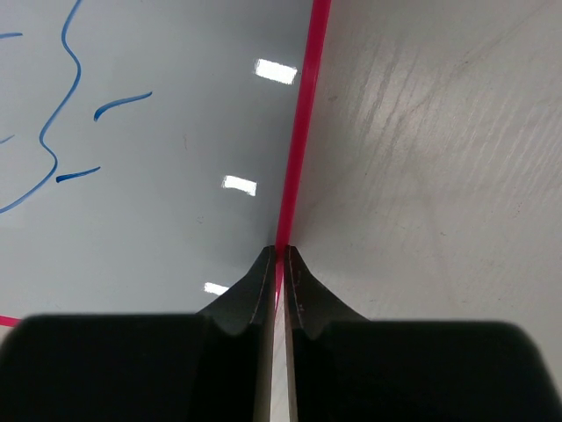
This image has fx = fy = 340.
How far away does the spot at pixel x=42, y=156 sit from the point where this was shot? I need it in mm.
148 mm from the camera.
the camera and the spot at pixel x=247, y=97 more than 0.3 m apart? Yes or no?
no
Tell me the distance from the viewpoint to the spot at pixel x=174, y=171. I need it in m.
Its depth is about 0.145 m.
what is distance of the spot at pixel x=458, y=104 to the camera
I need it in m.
Maybe 0.123 m.
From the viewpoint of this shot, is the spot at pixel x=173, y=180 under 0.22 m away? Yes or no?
yes
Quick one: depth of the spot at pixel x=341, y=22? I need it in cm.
The camera is 11.7 cm from the spot at pixel x=341, y=22.
